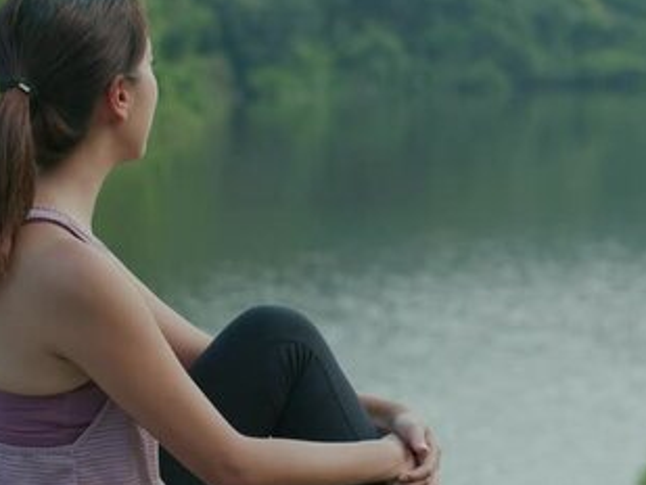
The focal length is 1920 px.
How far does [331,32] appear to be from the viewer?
62.5m

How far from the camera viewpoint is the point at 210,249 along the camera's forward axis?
97.5ft

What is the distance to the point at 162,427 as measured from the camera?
2.23 metres

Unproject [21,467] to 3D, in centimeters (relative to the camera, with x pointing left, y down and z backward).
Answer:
(35, 26, -224)

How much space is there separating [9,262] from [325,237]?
29.8 metres

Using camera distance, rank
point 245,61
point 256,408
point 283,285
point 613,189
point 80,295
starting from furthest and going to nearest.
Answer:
point 245,61 → point 613,189 → point 283,285 → point 256,408 → point 80,295

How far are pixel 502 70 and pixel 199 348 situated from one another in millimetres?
64937

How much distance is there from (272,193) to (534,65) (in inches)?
1248

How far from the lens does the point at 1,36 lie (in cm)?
230

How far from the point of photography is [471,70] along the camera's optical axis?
65.9 m

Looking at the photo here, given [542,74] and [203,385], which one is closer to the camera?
[203,385]

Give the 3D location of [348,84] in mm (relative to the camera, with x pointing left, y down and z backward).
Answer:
(-820, -5160, -62670)

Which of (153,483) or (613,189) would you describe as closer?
(153,483)

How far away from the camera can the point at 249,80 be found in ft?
188

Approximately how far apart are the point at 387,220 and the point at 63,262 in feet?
105

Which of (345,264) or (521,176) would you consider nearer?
(345,264)

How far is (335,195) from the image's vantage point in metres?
37.5

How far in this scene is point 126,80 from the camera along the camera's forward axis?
229 centimetres

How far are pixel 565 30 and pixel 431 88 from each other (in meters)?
6.48

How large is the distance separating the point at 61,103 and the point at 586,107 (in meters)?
60.5

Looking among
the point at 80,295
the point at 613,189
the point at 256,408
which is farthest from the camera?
the point at 613,189

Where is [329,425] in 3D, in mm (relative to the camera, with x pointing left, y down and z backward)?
(-9, 252, -2656)

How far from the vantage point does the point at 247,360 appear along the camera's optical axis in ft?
8.72
